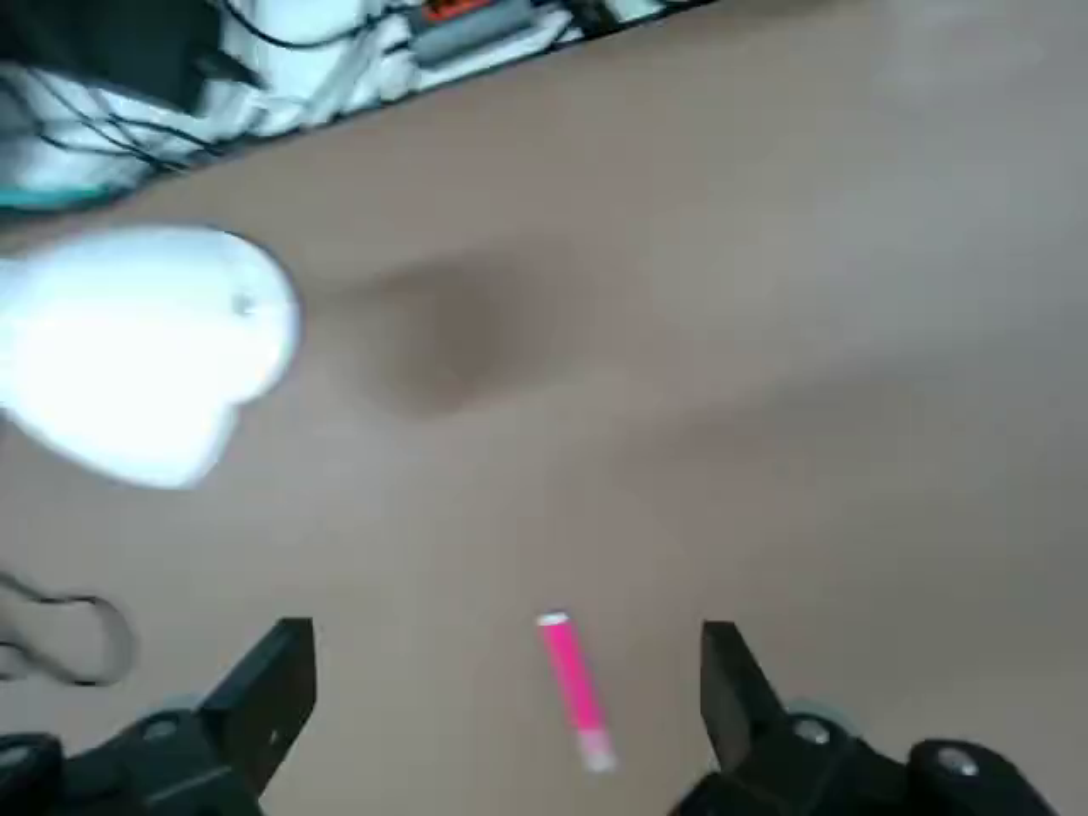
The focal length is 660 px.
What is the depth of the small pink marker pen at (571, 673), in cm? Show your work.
Real size ≈ 13.6 cm
Edges: (551, 612), (605, 770)
Size in the image = √((605 − 551)² + (770 − 612)²) = 167 px
Depth = focal length × real size ÷ size in the image = 660 × 13.6 ÷ 167 = 53.7 cm
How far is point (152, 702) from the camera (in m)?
0.547
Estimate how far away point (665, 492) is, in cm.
52.4
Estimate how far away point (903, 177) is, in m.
0.506
